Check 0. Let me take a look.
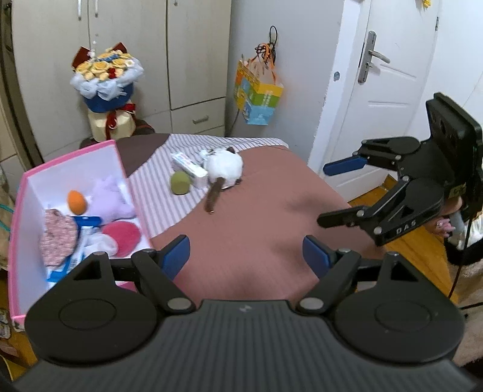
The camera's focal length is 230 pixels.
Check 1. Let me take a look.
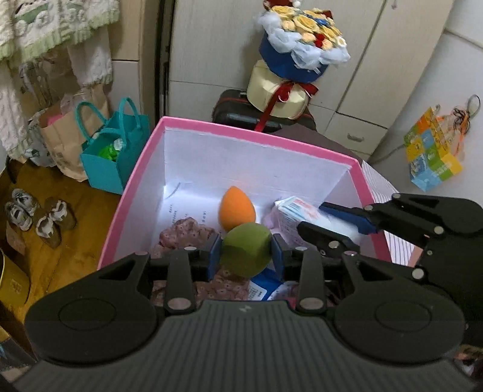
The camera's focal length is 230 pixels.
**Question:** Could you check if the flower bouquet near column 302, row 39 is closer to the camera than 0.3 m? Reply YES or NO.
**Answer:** NO

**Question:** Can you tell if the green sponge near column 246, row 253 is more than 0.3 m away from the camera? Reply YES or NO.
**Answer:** NO

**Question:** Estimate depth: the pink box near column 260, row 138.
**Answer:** ~0.209 m

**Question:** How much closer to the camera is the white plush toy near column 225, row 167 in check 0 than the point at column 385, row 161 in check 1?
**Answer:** 0.590 m

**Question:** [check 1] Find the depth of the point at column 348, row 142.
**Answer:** ~1.036 m

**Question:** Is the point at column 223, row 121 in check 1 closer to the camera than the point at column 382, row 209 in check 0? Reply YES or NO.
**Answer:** NO

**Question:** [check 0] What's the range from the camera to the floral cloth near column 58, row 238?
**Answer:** ~0.255 m

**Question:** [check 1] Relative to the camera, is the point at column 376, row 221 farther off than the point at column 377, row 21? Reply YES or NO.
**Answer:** NO

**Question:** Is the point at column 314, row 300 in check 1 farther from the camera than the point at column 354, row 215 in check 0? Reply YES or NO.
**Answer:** NO

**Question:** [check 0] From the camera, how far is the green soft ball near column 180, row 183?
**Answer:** ~0.412 m

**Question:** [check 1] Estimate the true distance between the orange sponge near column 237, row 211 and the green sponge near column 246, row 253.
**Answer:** ~0.092 m

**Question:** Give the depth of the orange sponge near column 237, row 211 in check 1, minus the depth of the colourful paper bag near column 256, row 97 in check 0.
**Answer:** -0.601 m

